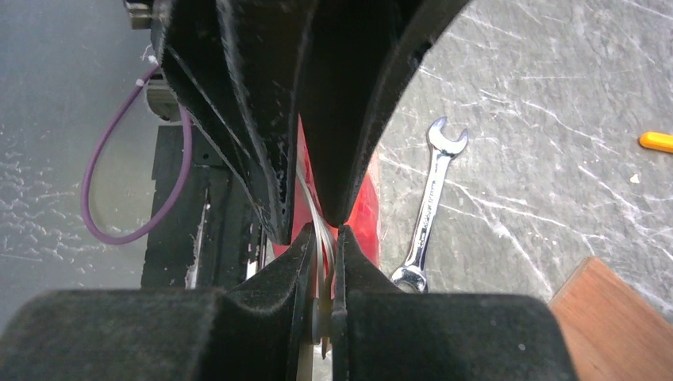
| pixel (x=410, y=169) depth (from camera) | 15.8 inches |
| 3D distance between pixel (x=113, y=217) and pixel (x=427, y=75) | 15.8 inches |
| sensor-to-pixel (x=586, y=340) distance | 13.8 inches |
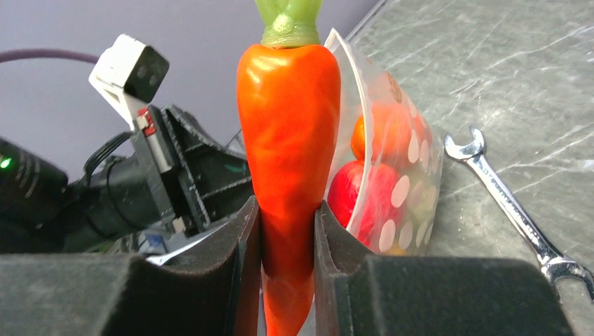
| pixel (x=166, y=192) depth (from camera) | 8.3 inches |
| 3D distance between pixel (x=55, y=42) and pixel (x=262, y=79) | 17.8 inches |
| sensor-to-pixel (x=262, y=79) distance | 4.0 inches |
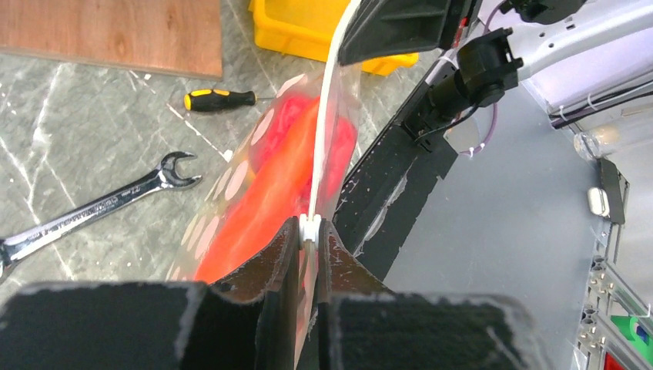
| pixel (x=392, y=84) depth (from camera) | 21.6 inches |
| 3D distance between pixel (x=54, y=79) and pixel (x=195, y=143) | 5.8 inches |
| sensor-to-pixel (x=329, y=223) distance | 5.3 inches |
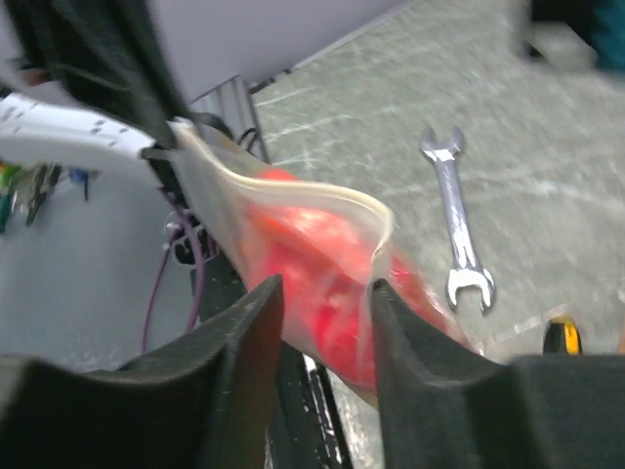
| pixel (x=469, y=281) depth (from camera) | 14.8 inches |
| 3D distance between pixel (x=161, y=157) and pixel (x=10, y=238) | 20.7 inches |
| sensor-to-pixel (x=302, y=389) distance | 15.6 inches |
